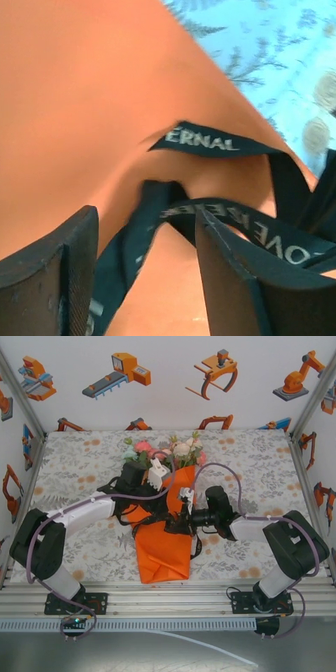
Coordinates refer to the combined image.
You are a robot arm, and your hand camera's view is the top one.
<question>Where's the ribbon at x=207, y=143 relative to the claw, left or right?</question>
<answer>right</answer>
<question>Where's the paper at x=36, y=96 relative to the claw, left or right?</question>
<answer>left</answer>
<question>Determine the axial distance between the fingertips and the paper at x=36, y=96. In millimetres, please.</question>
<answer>72 millimetres</answer>
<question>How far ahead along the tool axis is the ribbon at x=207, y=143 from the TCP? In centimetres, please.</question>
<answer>6.7 centimetres</answer>
